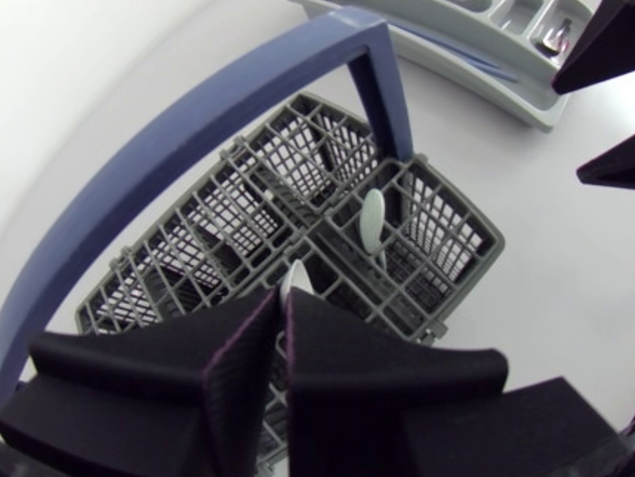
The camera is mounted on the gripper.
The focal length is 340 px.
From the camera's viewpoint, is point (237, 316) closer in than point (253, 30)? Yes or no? yes
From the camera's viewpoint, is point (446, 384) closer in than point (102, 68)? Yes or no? yes
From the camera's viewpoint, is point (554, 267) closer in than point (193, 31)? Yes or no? yes
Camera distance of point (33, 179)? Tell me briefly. 450 mm.
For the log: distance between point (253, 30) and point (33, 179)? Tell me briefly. My estimate is 482 mm.
